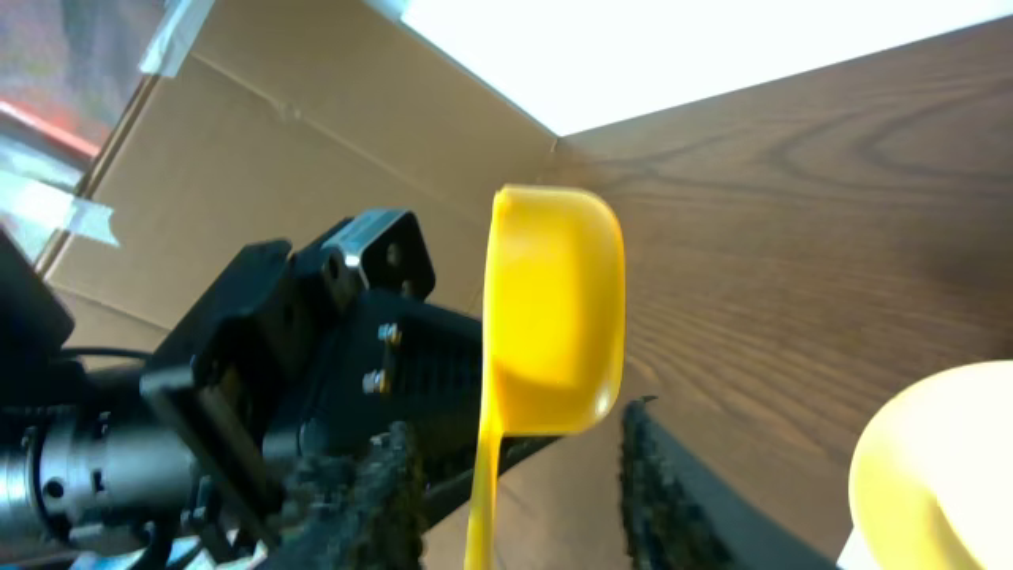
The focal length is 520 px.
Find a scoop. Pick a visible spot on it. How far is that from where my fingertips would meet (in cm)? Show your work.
Where the fingertips would meet: at (500, 470), depth ≈ 9.5 cm
Scoop: at (554, 307), depth ≈ 10.9 cm
Forward = object depth − fingertip depth = 10.9 − 9.5 = 1.4 cm
Right of the fingertips ≈ 1.1 cm
Down from the fingertips ≈ -2.9 cm
Straight-line distance = √(forward² + right² + down²) = √(1.4² + 1.1² + (-2.9)²) = 3.4 cm
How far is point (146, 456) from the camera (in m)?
0.136
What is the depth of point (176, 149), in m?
0.769
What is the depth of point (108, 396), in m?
0.146
